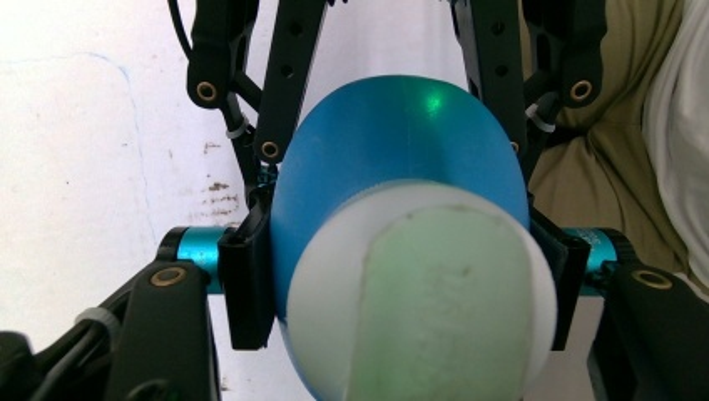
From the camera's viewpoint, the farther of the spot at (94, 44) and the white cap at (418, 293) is the spot at (94, 44).
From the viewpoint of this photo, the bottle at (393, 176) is 5.6 cm away.
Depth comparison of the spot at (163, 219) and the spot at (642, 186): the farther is the spot at (642, 186).
